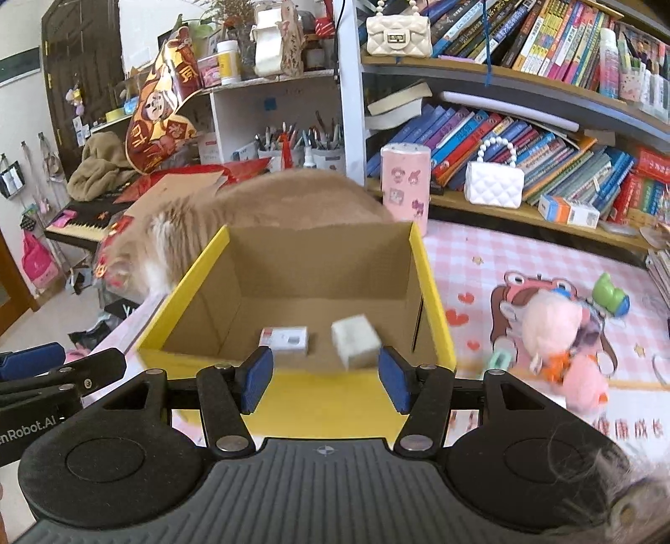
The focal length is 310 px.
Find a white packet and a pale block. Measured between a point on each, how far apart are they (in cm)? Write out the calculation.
White packet: pixel (285, 339), depth ≈ 35.6 cm
Pale block: pixel (356, 341), depth ≈ 32.8 cm
Offset in the image plane ≈ 7.9 cm
Depth offset = 35.6 - 32.8 = 2.8 cm
Straight-line distance = √(offset in the image plane² + depth offset²) = √(7.9² + 2.8²) = 8.4 cm
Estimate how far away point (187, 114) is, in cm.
79.4
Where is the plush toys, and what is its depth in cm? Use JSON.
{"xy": [561, 339], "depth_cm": 26.7}
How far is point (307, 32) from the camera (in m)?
0.574
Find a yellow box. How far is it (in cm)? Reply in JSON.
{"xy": [293, 293], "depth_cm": 43.3}
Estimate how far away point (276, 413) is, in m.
0.235
